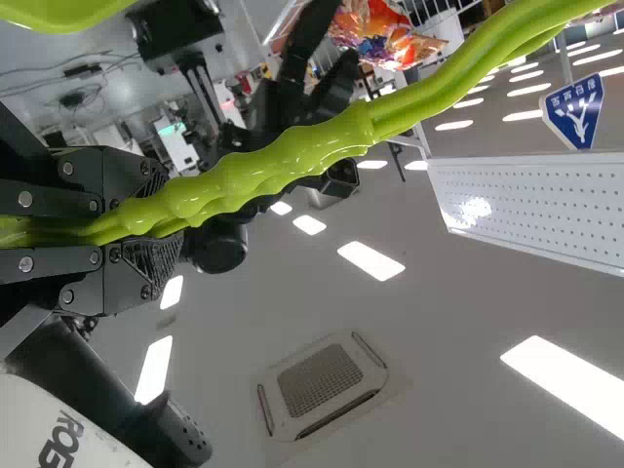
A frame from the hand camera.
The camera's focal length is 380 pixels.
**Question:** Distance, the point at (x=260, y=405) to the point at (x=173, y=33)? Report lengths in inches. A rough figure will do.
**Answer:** 101 inches.

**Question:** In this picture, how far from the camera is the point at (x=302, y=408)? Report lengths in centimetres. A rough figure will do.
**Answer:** 237 centimetres.

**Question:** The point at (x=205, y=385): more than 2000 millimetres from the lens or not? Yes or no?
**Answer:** Yes.

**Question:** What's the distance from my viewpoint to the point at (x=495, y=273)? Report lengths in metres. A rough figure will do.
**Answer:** 2.83 metres.

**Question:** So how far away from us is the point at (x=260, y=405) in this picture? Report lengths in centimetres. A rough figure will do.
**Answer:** 255 centimetres.

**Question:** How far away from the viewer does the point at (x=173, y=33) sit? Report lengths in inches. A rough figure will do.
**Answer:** 101 inches.

